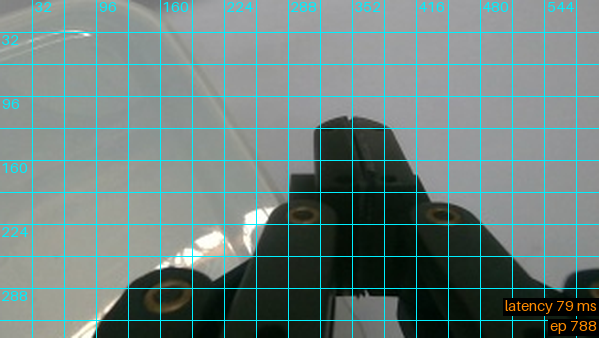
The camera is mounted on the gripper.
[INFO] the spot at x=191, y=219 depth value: 16 centimetres
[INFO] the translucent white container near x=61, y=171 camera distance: 16 centimetres
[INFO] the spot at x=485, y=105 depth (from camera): 18 centimetres
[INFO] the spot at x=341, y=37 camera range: 19 centimetres
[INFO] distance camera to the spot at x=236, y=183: 16 centimetres
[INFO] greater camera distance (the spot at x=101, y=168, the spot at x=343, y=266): The spot at x=101, y=168
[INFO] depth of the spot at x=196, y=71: 18 centimetres
